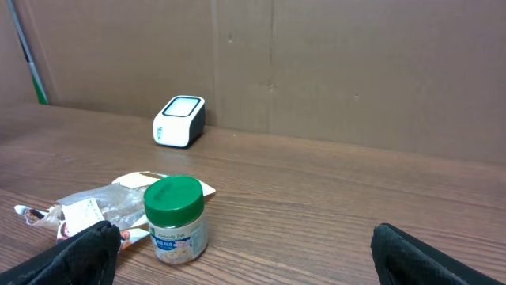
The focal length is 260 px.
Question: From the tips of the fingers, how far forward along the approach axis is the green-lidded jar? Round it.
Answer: 15 cm

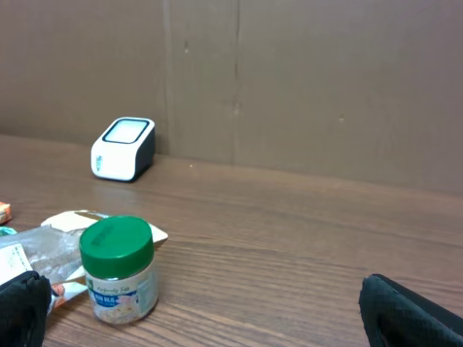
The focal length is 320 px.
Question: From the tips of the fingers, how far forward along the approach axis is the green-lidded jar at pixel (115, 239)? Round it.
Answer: 16 cm

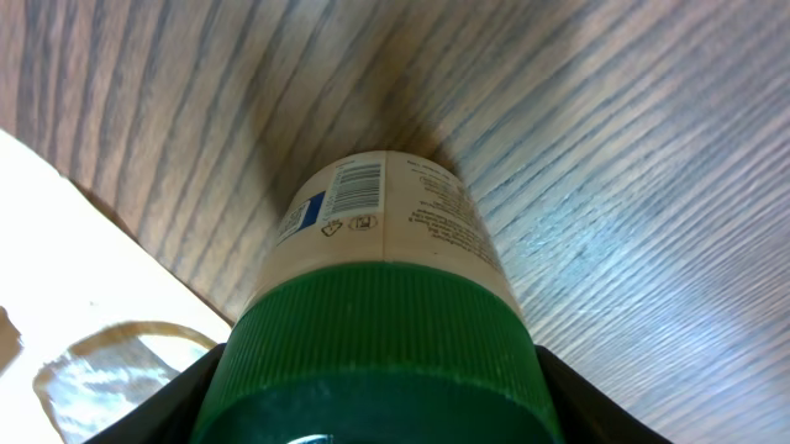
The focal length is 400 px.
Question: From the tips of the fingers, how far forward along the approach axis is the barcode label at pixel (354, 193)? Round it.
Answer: 2 cm

